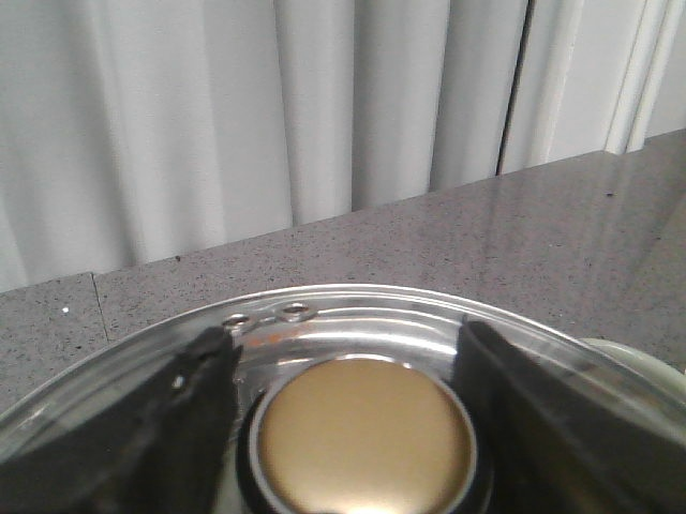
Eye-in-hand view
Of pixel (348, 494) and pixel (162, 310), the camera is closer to pixel (348, 494).
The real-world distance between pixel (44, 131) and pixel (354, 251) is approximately 28.2 centimetres.
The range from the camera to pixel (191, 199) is 50.3 centimetres.
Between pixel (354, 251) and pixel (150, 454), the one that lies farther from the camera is pixel (354, 251).
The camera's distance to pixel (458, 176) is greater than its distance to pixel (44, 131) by 26.8 centimetres.
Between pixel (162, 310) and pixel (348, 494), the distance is 38.3 centimetres.
